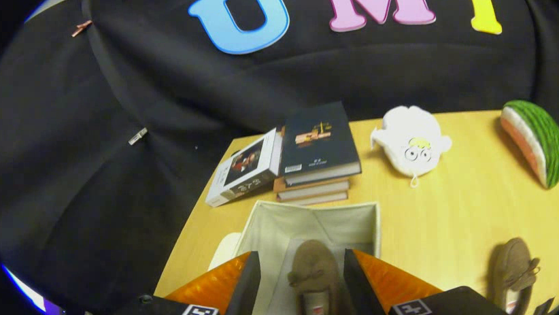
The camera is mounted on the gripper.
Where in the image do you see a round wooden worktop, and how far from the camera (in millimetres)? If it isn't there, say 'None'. None
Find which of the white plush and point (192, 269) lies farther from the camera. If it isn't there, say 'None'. point (192, 269)
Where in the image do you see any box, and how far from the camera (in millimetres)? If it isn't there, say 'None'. (367, 232), 316mm
